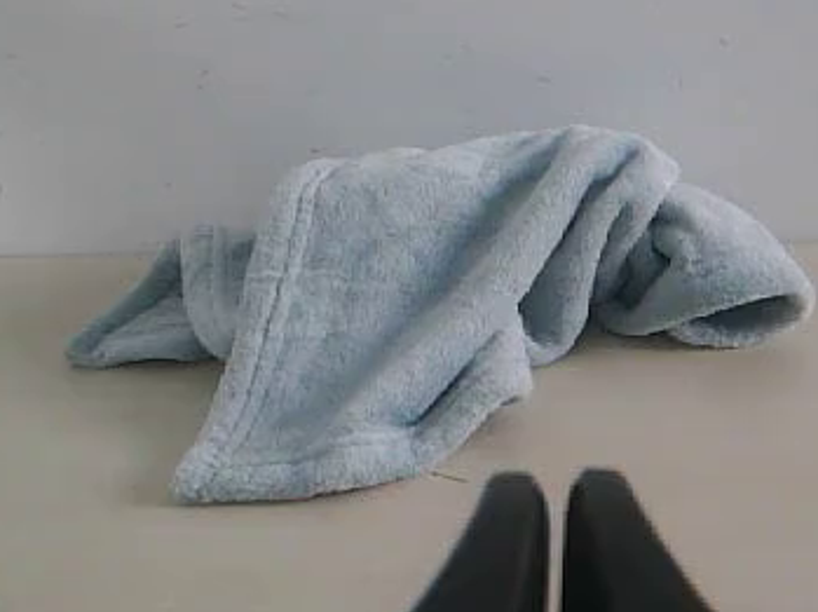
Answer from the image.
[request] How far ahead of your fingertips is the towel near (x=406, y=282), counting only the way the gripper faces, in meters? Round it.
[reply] approximately 0.40 m
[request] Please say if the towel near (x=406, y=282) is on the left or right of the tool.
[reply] left
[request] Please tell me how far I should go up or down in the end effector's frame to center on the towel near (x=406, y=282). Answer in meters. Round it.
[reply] 0.14 m down
